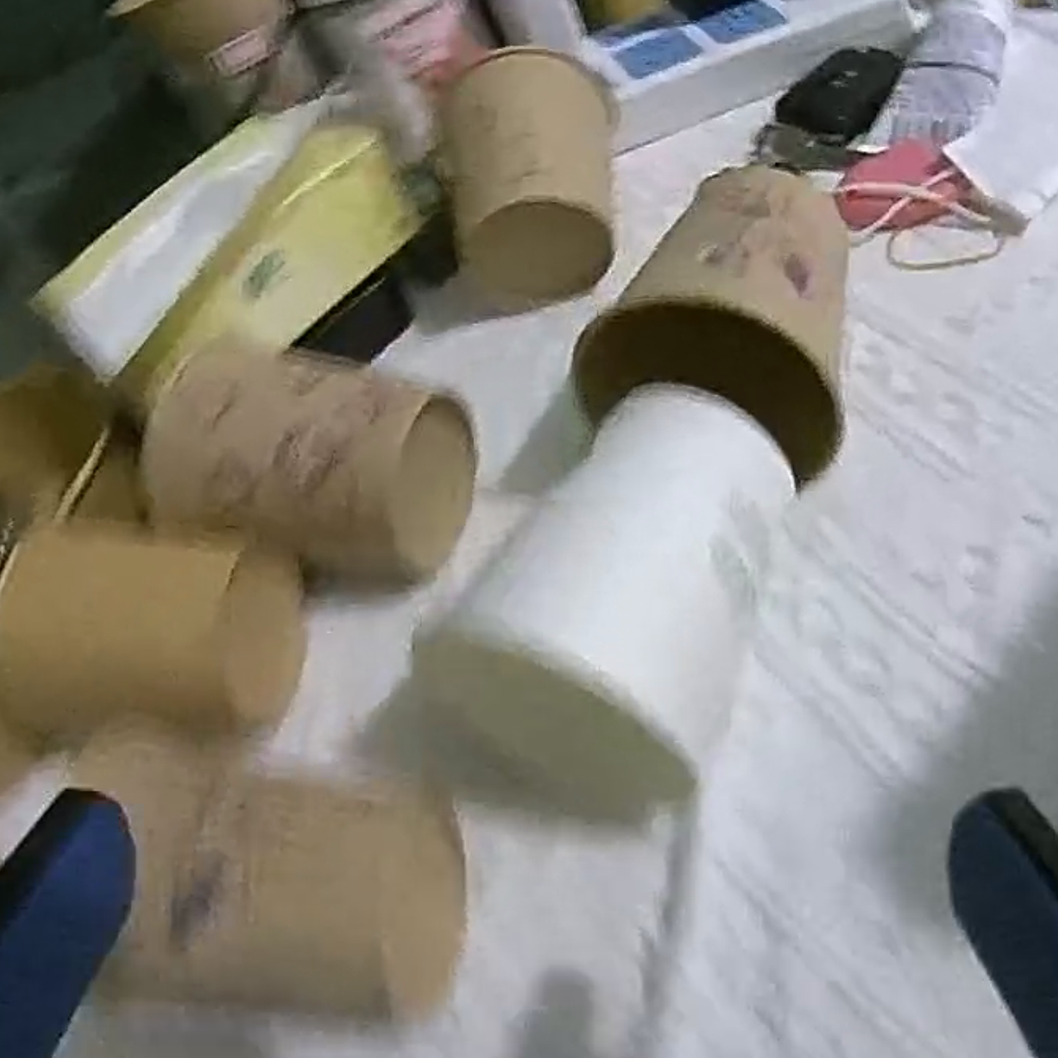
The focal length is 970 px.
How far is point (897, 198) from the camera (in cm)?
31.9
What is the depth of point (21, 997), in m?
0.078
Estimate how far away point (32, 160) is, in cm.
81.7
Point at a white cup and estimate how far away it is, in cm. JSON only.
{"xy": [596, 648], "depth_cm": 19.5}
